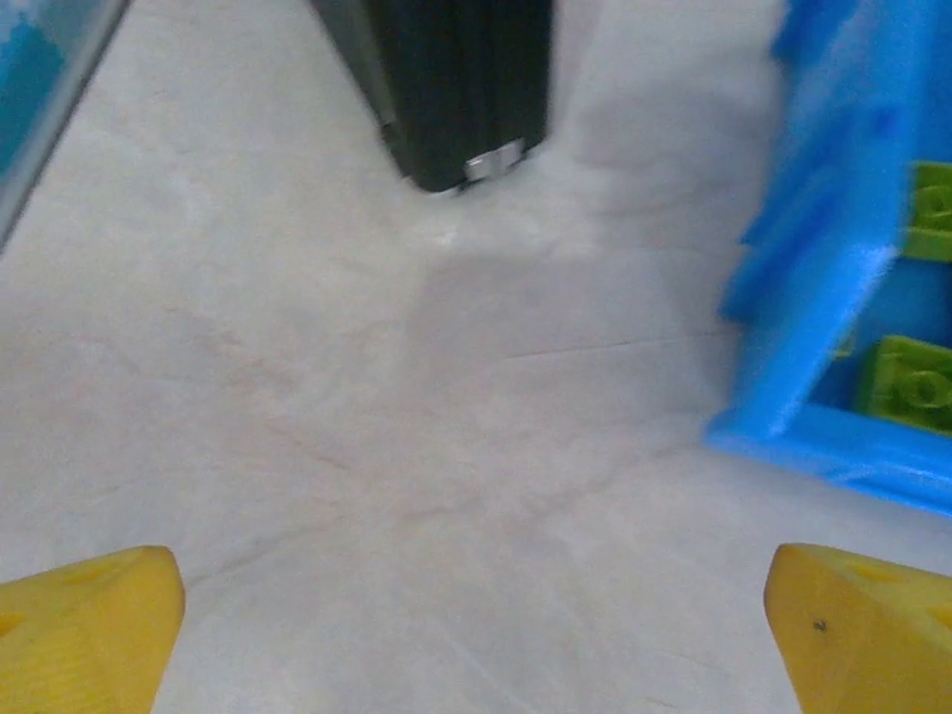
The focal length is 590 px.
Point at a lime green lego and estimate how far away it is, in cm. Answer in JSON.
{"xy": [930, 231], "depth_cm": 21.6}
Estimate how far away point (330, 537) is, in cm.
22.6
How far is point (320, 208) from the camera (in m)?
0.27
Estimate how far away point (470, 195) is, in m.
0.27
